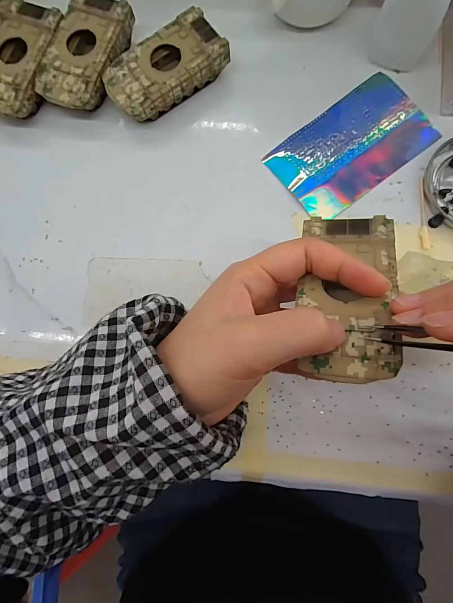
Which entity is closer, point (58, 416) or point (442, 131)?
point (58, 416)

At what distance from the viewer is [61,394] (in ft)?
0.482

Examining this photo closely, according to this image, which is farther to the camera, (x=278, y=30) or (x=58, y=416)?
(x=278, y=30)

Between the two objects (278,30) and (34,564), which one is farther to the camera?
(278,30)

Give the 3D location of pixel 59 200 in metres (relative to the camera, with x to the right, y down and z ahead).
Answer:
(-0.138, -0.082, 0.268)

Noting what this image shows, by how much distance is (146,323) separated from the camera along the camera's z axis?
0.505ft

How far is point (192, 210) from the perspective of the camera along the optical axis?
0.850ft

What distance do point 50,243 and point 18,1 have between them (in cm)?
20.1

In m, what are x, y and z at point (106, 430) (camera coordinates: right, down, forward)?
(-0.051, 0.055, 0.132)

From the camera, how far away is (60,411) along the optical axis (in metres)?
0.142

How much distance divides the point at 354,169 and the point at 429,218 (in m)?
0.069

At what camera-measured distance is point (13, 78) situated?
0.860 ft

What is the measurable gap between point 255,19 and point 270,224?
0.186 meters

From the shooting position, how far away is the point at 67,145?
277 mm

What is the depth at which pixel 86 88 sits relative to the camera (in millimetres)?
258

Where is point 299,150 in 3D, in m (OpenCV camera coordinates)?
(0.060, -0.122, 0.261)

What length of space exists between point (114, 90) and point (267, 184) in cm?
14.2

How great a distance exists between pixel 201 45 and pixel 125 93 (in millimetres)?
70

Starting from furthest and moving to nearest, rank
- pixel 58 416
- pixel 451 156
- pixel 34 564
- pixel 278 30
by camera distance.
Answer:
pixel 278 30
pixel 451 156
pixel 34 564
pixel 58 416

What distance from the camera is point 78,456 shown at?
138 millimetres

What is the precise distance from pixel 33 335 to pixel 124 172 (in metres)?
0.150

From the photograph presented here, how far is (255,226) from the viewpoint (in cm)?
25.5

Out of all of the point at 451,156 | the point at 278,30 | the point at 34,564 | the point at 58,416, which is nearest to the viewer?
the point at 58,416
